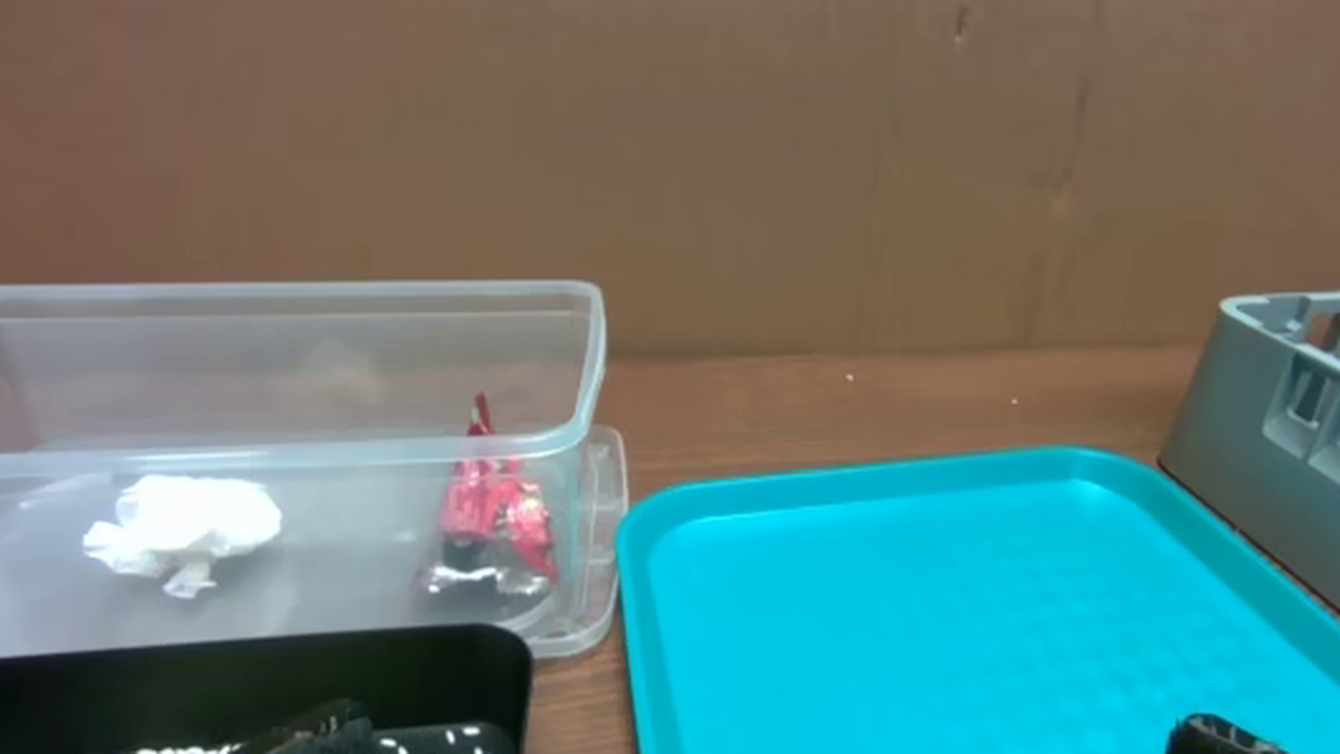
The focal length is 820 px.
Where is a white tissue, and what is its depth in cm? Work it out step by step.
Position in the image: (193, 520)
Edge pixels: (141, 480), (211, 566)
Span in the image = √((211 − 141)² + (566 − 480)²) = 111 px
Real span ≈ 4.0 cm
Depth = focal length × real span / span in the image = 820 × 4.0 / 111 = 29.5 cm
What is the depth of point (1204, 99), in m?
0.575
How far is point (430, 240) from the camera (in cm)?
54.0
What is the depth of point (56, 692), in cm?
27.5
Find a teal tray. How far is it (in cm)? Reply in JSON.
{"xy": [937, 631], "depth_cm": 36.0}
